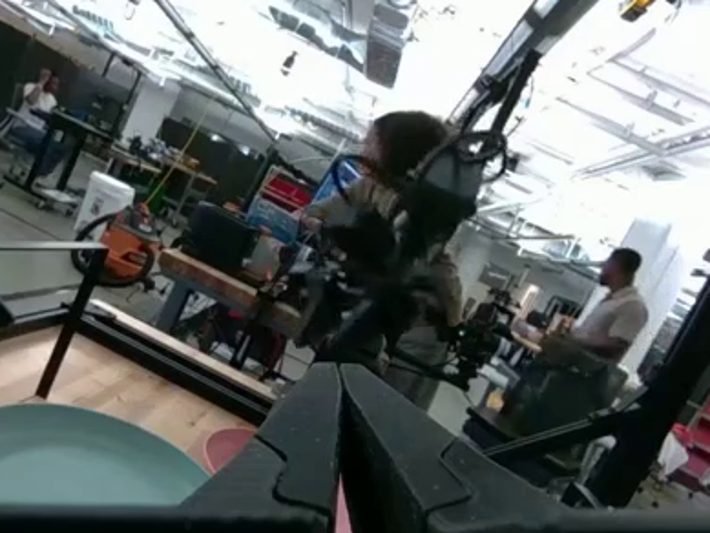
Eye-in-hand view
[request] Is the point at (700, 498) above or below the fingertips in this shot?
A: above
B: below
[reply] B
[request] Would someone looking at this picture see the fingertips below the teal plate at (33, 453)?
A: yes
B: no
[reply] B
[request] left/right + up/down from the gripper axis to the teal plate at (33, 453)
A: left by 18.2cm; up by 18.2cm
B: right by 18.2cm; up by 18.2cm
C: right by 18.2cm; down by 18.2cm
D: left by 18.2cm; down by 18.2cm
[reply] D
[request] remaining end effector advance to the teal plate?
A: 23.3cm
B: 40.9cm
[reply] A
